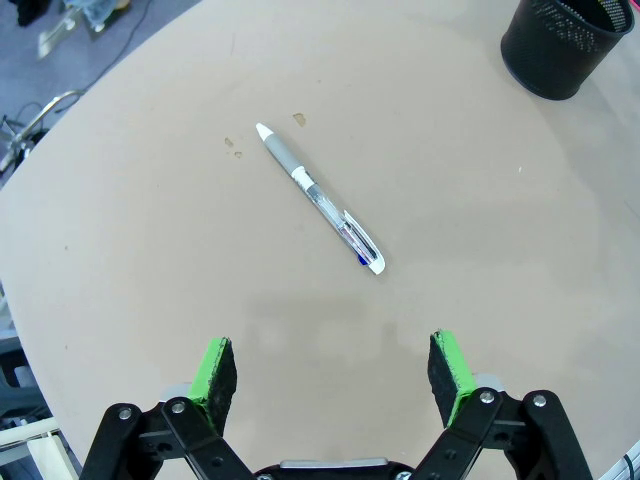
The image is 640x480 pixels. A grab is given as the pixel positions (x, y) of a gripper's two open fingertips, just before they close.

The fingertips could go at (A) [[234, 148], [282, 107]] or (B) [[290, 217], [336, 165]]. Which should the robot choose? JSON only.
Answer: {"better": "B", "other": "off_balance"}

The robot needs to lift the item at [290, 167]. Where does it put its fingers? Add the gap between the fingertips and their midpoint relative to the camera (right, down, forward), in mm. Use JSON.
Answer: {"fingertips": [[297, 207], [332, 178]], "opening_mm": 32, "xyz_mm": [-3, -36, 252]}

